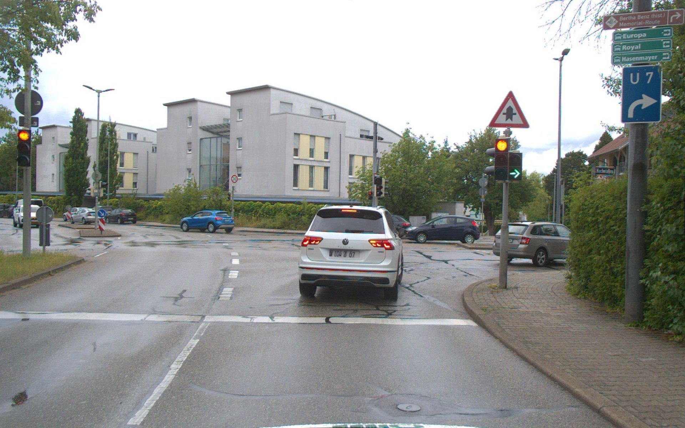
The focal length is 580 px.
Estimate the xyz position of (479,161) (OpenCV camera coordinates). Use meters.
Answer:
(13.95, -4.94, 61.23)

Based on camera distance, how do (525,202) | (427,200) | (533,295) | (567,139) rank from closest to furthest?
1. (533,295)
2. (567,139)
3. (427,200)
4. (525,202)

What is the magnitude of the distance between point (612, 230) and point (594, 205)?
1.06 m

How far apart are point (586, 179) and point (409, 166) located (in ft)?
86.9

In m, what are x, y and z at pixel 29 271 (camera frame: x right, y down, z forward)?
(-6.41, 1.18, 11.59)

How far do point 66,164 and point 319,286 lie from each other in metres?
72.8

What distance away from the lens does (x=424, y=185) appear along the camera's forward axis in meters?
38.4

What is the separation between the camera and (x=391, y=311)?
9405 mm

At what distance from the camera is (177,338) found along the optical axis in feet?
22.5

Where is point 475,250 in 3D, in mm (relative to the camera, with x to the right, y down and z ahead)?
(5665, 1683, 25563)

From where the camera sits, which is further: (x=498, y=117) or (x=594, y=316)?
(x=498, y=117)

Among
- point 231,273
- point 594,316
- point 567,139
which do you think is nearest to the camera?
point 594,316

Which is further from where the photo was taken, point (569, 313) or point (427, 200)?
point (427, 200)

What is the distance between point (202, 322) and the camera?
7.85 m

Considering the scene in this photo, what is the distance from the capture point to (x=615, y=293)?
9261 millimetres

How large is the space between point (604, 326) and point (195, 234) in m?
30.9

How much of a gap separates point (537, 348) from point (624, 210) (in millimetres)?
3356

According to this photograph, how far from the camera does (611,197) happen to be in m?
9.23

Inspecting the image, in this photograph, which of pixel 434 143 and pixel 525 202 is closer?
pixel 434 143

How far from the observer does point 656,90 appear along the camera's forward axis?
308 inches

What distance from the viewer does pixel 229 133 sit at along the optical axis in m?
64.6

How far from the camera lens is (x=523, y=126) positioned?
1192cm

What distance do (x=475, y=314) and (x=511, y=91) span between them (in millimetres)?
5119
